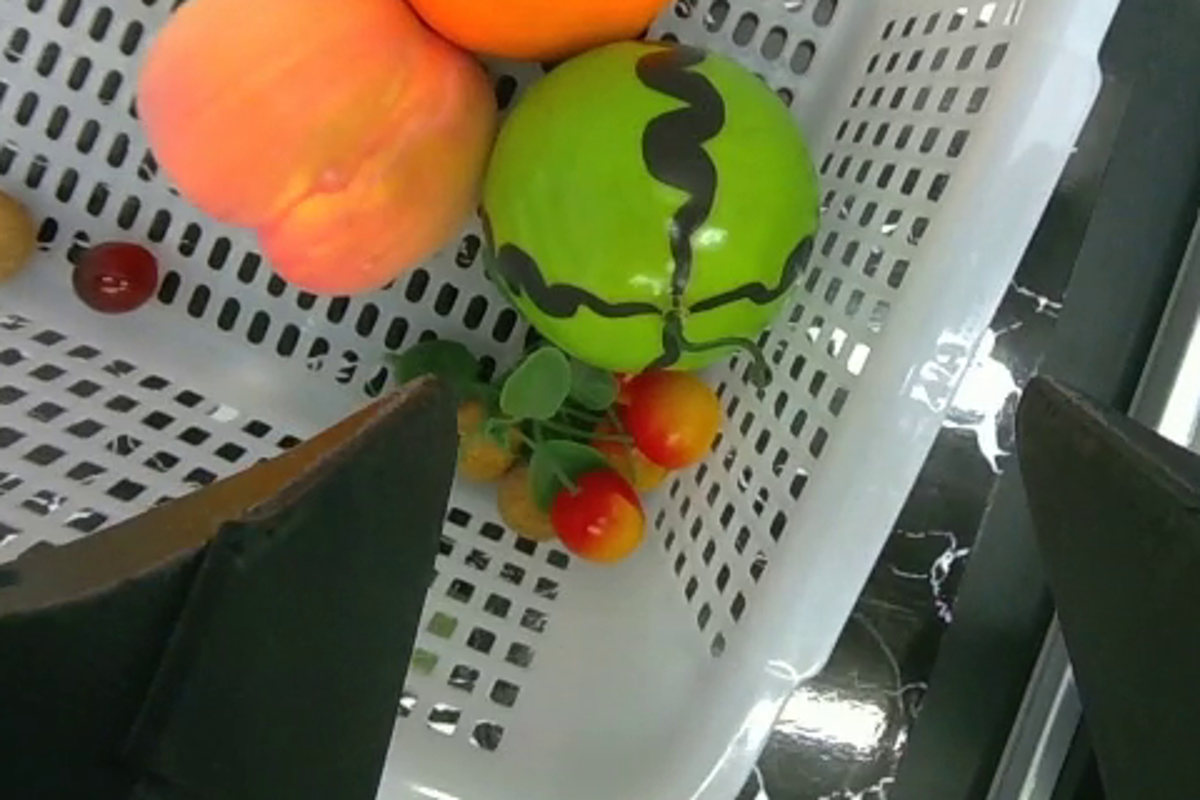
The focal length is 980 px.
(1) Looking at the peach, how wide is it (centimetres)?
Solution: 7.6 cm
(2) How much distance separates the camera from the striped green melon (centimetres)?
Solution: 20.7 cm
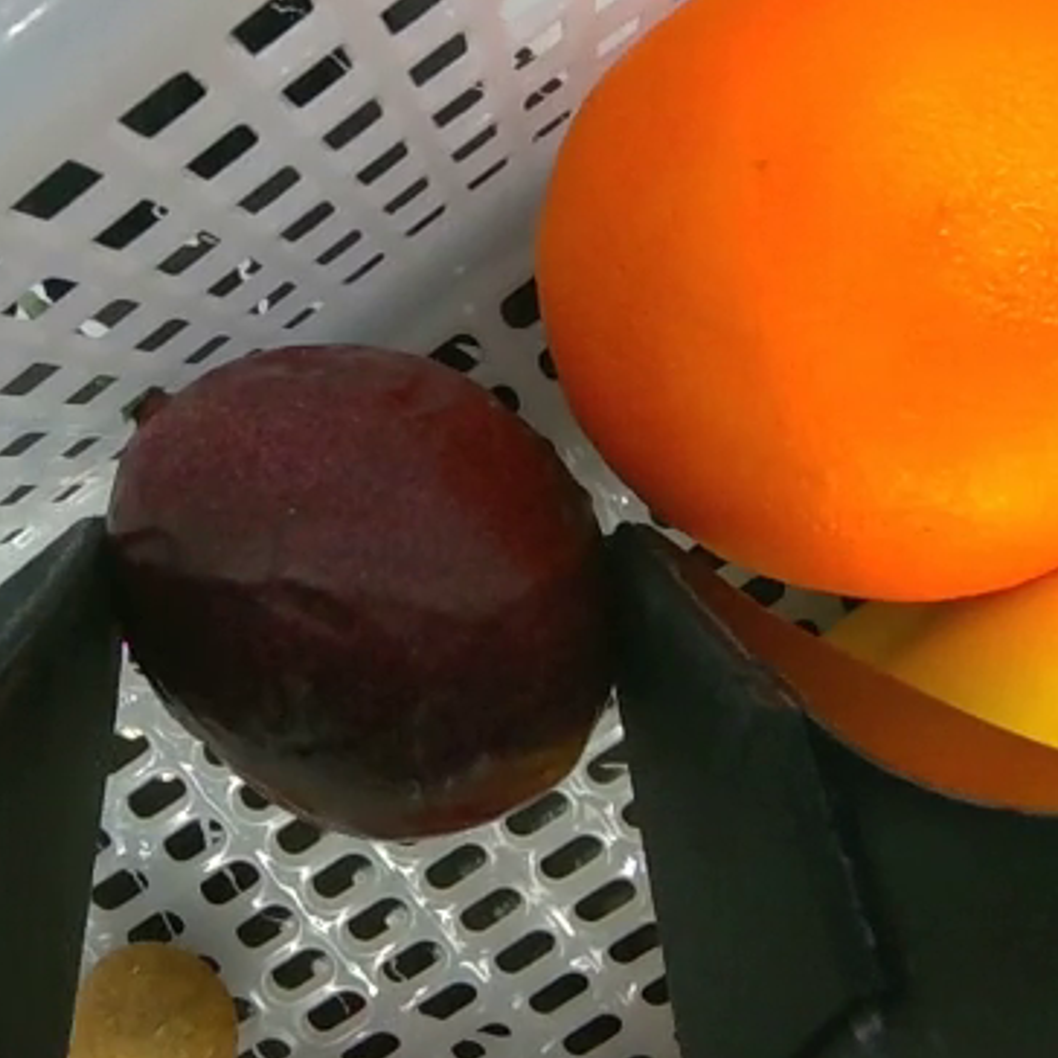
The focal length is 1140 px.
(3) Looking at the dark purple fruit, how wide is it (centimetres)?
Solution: 5.7 cm
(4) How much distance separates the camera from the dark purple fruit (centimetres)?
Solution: 12.1 cm
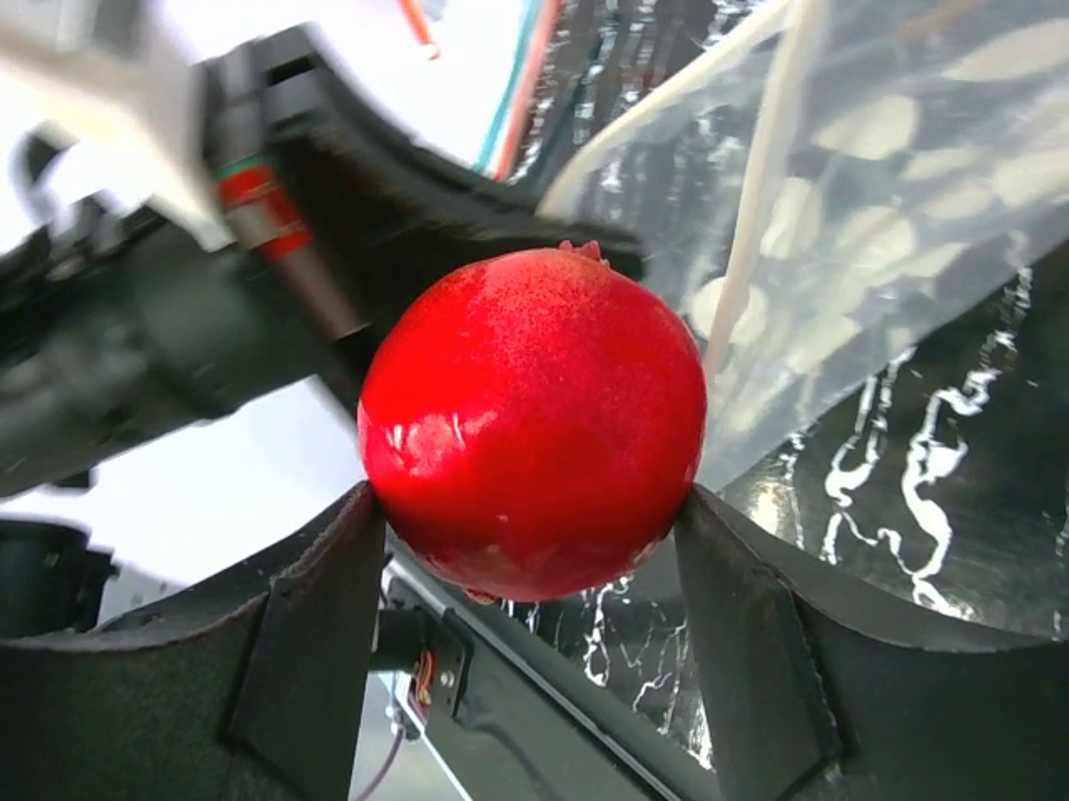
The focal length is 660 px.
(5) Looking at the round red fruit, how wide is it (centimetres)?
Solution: 6.8 cm
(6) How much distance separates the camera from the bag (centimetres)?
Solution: 35.2 cm
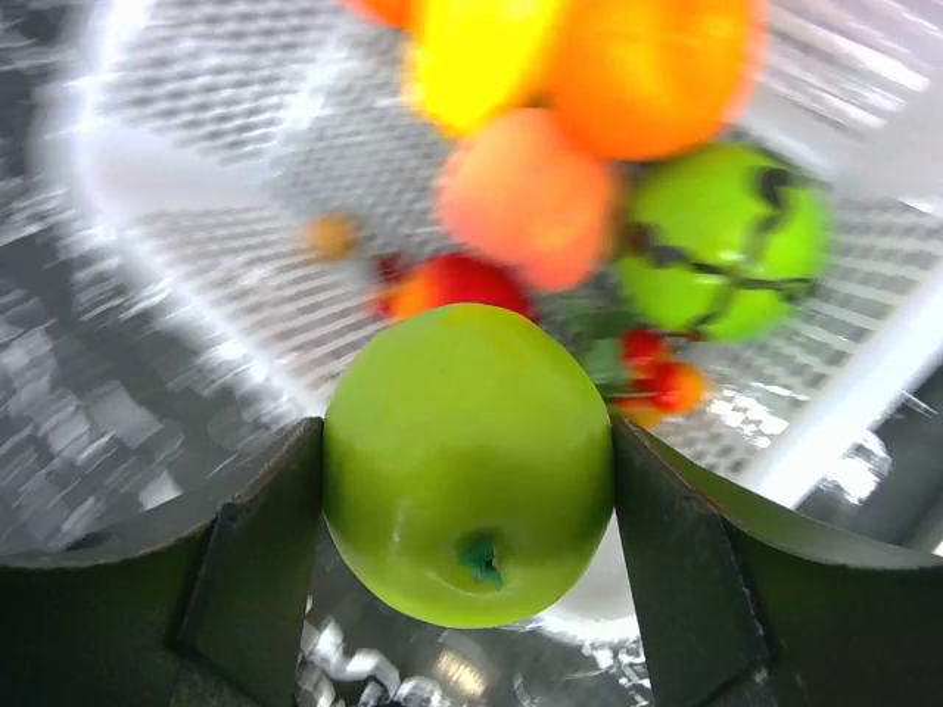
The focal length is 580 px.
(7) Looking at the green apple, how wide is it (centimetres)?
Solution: 6.5 cm
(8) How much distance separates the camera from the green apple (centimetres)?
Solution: 11.6 cm
